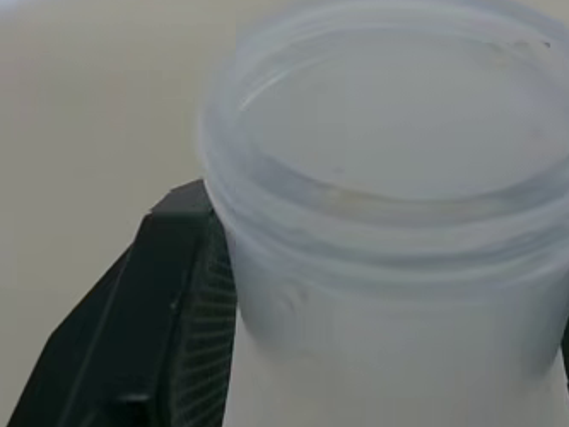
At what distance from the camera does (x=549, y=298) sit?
0.239 ft

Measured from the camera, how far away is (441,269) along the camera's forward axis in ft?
0.21

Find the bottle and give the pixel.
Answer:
[409, 238]

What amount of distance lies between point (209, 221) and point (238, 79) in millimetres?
20

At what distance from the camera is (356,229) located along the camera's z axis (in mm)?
66

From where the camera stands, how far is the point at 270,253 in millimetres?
72

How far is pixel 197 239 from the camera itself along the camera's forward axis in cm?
7.2

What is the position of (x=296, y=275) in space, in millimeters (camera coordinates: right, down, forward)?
(1, 6, 72)

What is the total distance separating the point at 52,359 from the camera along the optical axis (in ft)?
0.21

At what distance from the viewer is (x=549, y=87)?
0.08 metres

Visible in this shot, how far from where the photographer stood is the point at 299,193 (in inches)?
2.72

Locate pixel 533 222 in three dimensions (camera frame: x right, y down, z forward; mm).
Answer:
(25, 1, 65)
